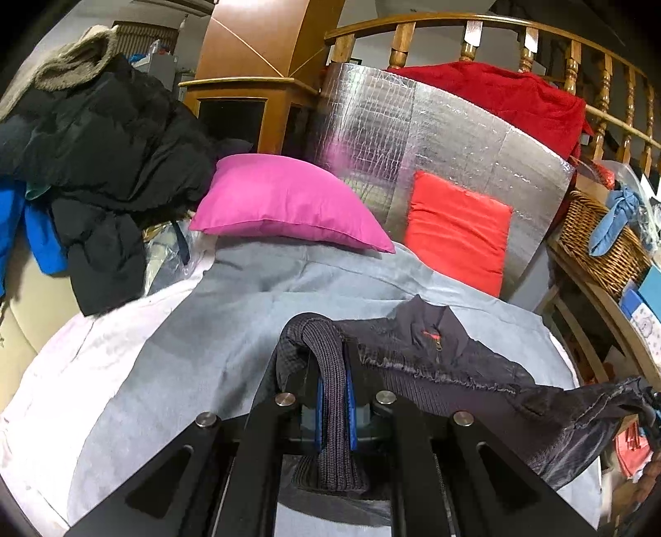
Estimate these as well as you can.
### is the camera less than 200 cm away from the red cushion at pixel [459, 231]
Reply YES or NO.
YES

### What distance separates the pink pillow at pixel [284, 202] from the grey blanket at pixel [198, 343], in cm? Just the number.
27.5

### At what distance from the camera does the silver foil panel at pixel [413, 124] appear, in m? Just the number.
0.714

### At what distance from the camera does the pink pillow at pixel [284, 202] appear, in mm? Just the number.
421

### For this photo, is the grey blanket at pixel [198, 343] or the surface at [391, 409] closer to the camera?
surface at [391, 409]

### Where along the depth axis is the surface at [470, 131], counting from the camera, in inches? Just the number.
26.2

